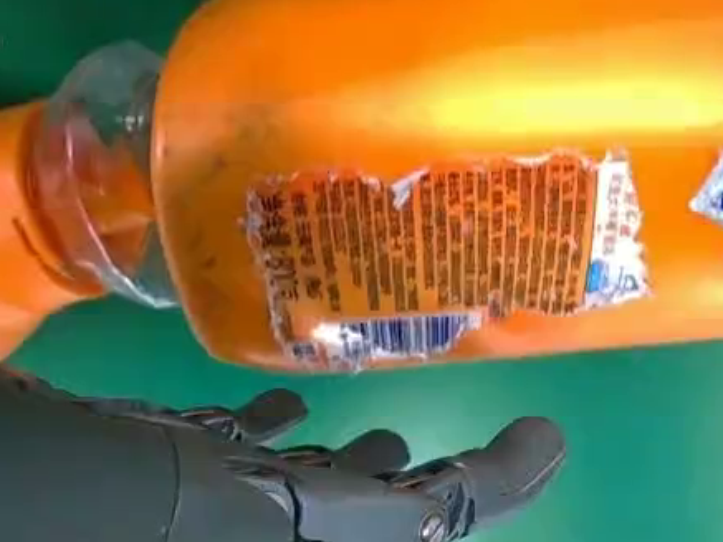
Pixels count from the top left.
The camera is separated from the spot at [611, 48] by 12 centimetres.
The camera is separated from the spot at [722, 301] by 14 centimetres.
The camera is separated from the spot at [369, 261] by 14 centimetres.
The camera is separated from the spot at [306, 220] by 13 centimetres.
The camera is separated from the spot at [617, 321] by 14 centimetres.
The camera is separated from the spot at [384, 237] by 13 centimetres.
The spot at [399, 412] sits 24 centimetres from the camera.
In the real scene, the spot at [611, 48] and the spot at [384, 237] are separated by 5 centimetres, point to point.
